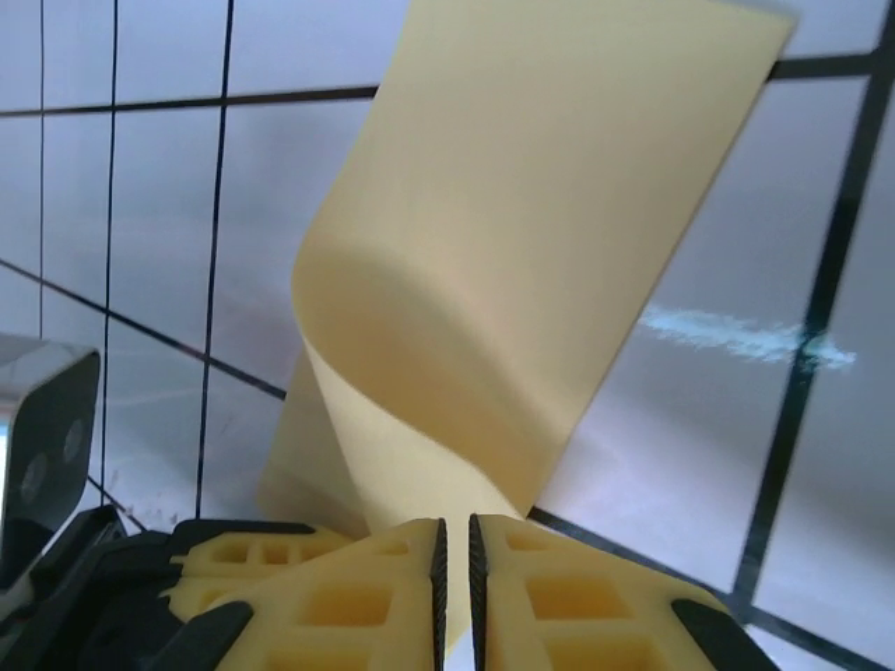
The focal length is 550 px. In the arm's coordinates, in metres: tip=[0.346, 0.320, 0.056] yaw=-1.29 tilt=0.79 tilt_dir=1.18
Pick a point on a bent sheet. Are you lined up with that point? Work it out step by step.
Bent sheet: at (532, 252)
Going straight down, the gripper lands at: (575, 487)
Error right in the picture ≈ -0.008 m
Error up in the picture ≈ 0.054 m
Picture right, in the arm's axes = (cos(yaw), sin(yaw)) = (cos(-1.29), sin(-1.29)) = (0.277, -0.961)
Picture up, in the arm's axes = (-sin(yaw), cos(yaw)) = (0.961, 0.277)
Move = error right × picture right + error up × picture up = -0.008 × (0.277, -0.961) + 0.054 × (0.961, 0.277) = (0.050, 0.023) m
New position = tip + move = (0.346, 0.320) + (0.050, 0.023) = (0.396, 0.343) m
Distance to move = √(0.050² + 0.023²) = 0.055 m
Lined up (within 0.02 m)? 0.055 ≥ 0.02, so no
